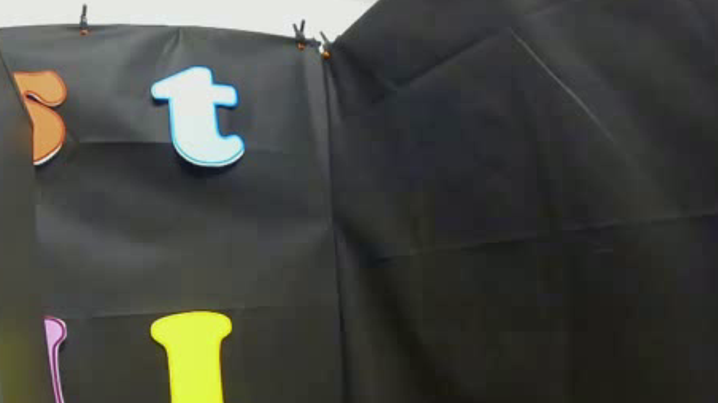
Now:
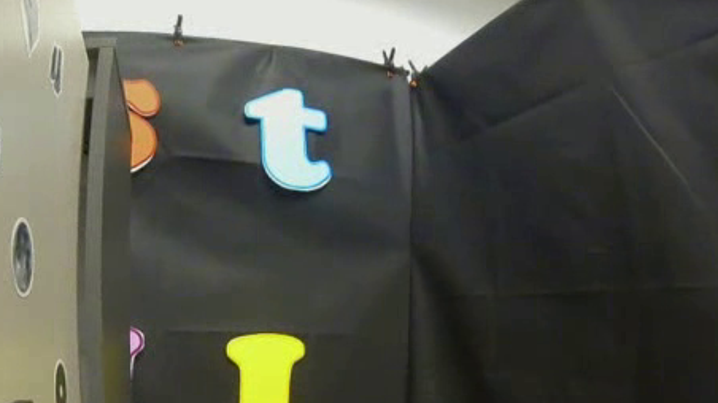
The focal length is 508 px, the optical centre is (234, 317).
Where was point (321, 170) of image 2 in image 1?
[234, 144]
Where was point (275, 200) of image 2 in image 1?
[191, 179]
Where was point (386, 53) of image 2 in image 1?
[296, 25]
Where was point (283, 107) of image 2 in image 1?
[191, 85]
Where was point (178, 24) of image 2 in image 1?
[83, 14]
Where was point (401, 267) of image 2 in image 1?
[324, 235]
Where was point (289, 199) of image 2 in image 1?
[205, 176]
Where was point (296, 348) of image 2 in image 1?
[223, 324]
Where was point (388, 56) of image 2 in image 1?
[298, 28]
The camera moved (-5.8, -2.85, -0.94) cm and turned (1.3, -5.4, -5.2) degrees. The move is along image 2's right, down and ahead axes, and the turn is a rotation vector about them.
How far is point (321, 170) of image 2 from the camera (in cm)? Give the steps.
Same point in image 1: (234, 144)
Lens distortion: too large to triangulate
Depth by eye ≈ 107.8 cm
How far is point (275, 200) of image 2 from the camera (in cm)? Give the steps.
Same point in image 1: (191, 179)
Lens distortion: too large to triangulate
Depth by eye ≈ 105.5 cm
